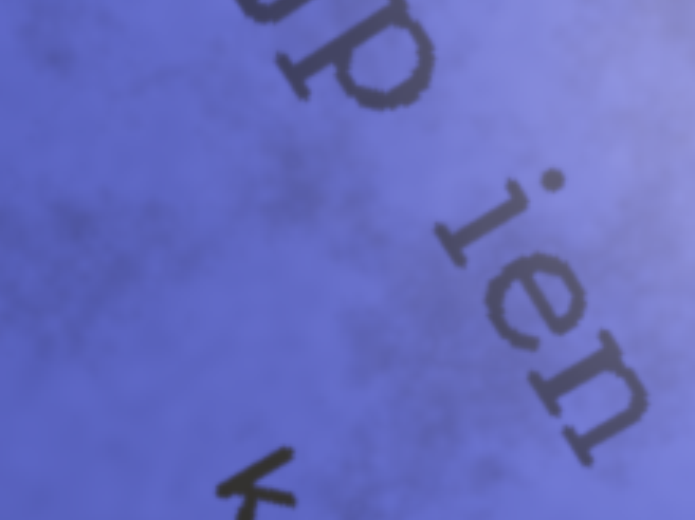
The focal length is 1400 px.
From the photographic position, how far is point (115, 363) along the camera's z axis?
208mm

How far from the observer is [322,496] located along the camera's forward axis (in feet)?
0.69

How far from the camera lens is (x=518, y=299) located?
7.94 inches

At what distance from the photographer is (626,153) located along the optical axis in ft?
0.64

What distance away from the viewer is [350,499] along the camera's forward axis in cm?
21.0
